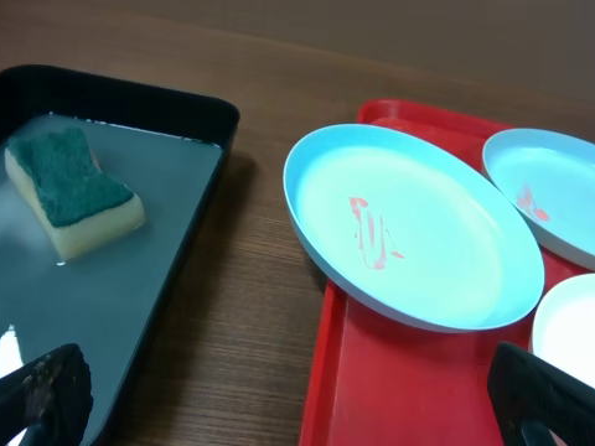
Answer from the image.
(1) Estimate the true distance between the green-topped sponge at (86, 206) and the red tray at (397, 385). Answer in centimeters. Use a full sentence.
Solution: Measured in 3D, the distance from the green-topped sponge at (86, 206) to the red tray at (397, 385) is 20.0 centimetres.
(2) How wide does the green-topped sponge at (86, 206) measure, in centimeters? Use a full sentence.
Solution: The estimated width of the green-topped sponge at (86, 206) is 4.4 centimetres.
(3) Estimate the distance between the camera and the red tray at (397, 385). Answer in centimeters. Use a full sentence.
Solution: The picture puts the red tray at (397, 385) at a depth of 21.1 centimetres.
